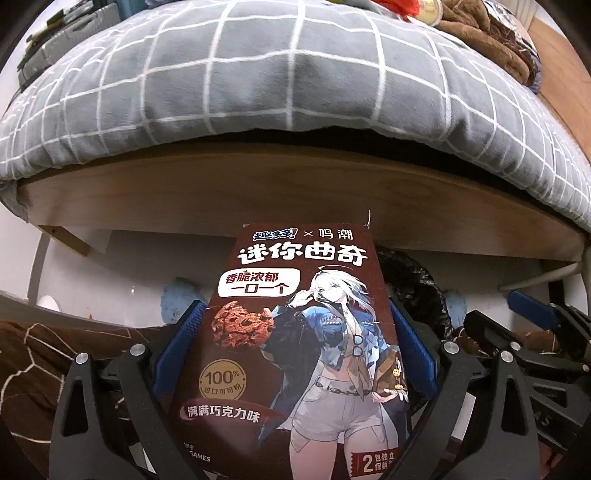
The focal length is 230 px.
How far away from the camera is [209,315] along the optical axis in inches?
3.92

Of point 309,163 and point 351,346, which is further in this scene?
point 309,163

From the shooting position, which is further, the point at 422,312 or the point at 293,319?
the point at 422,312

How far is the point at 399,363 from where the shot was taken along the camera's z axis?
0.073 meters

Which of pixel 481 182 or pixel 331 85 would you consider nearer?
pixel 331 85

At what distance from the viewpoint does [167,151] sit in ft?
0.537

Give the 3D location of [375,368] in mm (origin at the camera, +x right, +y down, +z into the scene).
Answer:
(31, 48, 73)

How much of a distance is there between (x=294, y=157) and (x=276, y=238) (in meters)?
0.072

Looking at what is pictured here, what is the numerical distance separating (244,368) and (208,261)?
1.710ft

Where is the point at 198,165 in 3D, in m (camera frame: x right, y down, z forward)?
(-0.083, -0.067, 0.178)

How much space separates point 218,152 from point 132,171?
0.100 metres

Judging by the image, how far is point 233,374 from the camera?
0.074 metres

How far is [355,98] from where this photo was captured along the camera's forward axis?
3.91 inches

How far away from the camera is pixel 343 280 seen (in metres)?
0.110

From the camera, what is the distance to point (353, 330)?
0.285 feet

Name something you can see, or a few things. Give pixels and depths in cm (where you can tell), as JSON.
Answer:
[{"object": "brown cookie box", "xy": [303, 332], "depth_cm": 8.8}, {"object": "brown blanket", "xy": [491, 40]}, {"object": "grey checked cover", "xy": [258, 74], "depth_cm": 9.8}, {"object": "red wrapper", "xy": [400, 4]}, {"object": "gold cup", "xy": [428, 5]}]

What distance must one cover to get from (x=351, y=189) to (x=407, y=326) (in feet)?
0.480

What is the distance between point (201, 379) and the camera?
0.237 ft
